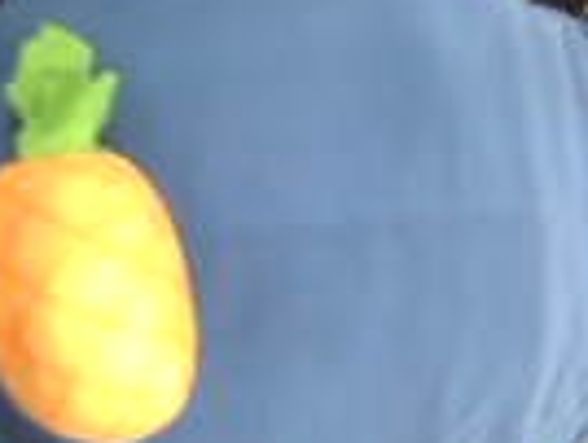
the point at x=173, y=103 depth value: 165 millimetres
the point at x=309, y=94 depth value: 180 millimetres
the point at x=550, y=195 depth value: 221 millimetres
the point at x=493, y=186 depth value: 207 millimetres
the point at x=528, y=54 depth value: 221 millimetres
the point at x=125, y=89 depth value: 159 millimetres
